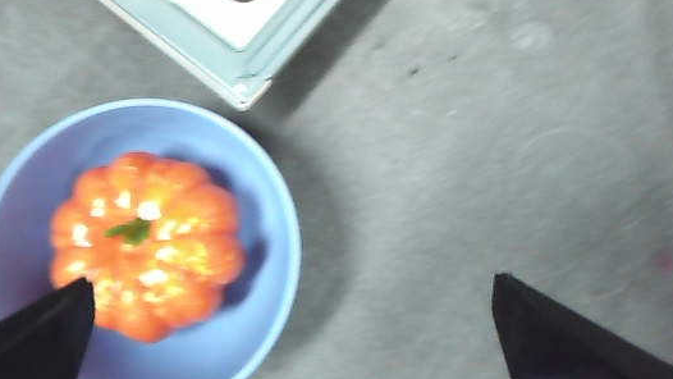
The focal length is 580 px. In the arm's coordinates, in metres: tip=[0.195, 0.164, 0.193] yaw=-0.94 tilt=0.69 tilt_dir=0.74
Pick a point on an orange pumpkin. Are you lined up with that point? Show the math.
Orange pumpkin: at (145, 228)
Spot straight below the gripper: (322, 324)
Gap right in the image: about -0.071 m
Gap up in the image: about 0.036 m
Image right, in the arm's axes = (cos(yaw), sin(yaw)) = (cos(-0.94), sin(-0.94)) = (0.590, -0.808)
Image up, in the arm's axes = (-sin(yaw), cos(yaw)) = (0.808, 0.590)
Move = gap right * image right + gap up * image up = -0.071 * (0.590, -0.808) + 0.036 * (0.808, 0.590) = (-0.013, 0.079) m
New position = tip + move = (0.195, 0.164) + (-0.013, 0.079) = (0.182, 0.243) m
Length of the move = sqrt((-0.013)^2 + 0.079^2) = 0.080 m
Lined up (within 0.02 m)? 0.080 >= 0.02, so no
